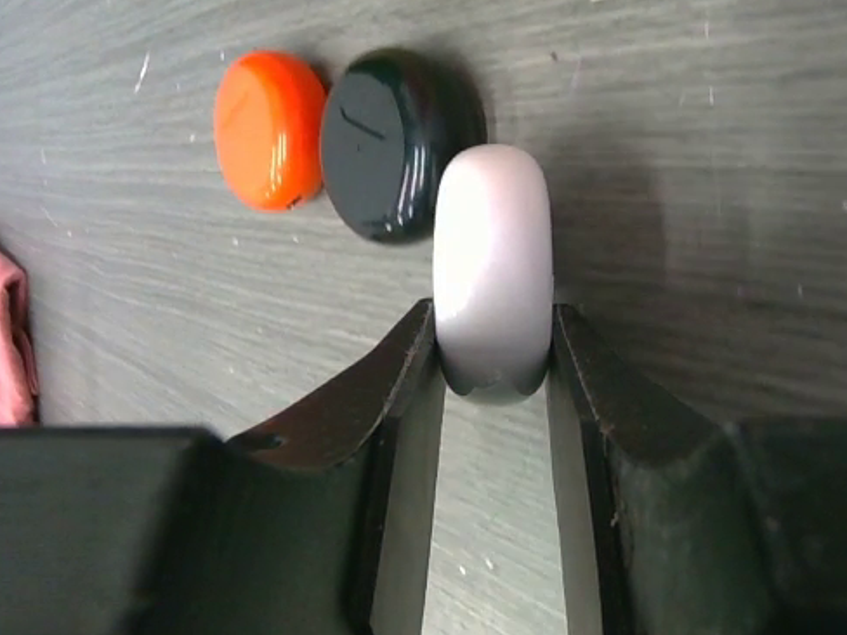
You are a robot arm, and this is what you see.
can u tell if the orange puck at (269,98) is left or right of gripper

For the orange puck at (269,98), it's left.

how far ahead of the gripper tips is the orange puck at (269,98) along its axis

Approx. 2.9 inches.

